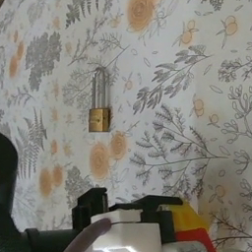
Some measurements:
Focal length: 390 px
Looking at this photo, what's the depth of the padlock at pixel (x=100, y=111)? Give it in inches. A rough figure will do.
16

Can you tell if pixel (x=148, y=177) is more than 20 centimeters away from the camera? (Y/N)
Y

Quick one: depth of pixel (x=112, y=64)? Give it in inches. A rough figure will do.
16

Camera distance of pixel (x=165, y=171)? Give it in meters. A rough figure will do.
0.35

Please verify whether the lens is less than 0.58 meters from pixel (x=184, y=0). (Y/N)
Y

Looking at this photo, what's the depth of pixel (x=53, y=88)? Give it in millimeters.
537

